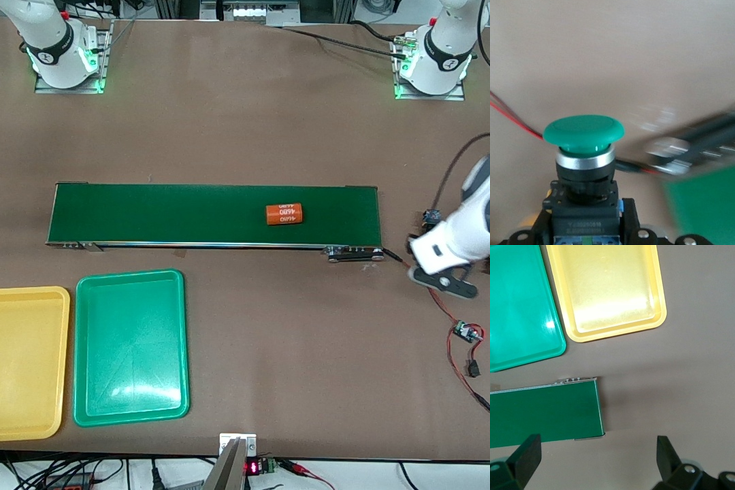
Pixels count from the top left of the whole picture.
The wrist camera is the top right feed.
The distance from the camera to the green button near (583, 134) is 12.7 cm.
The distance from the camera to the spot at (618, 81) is 26.1 cm.
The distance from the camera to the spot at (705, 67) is 25.9 cm.
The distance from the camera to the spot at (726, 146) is 22.3 cm.
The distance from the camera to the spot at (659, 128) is 27.5 cm.
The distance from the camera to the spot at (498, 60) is 25.4 cm.
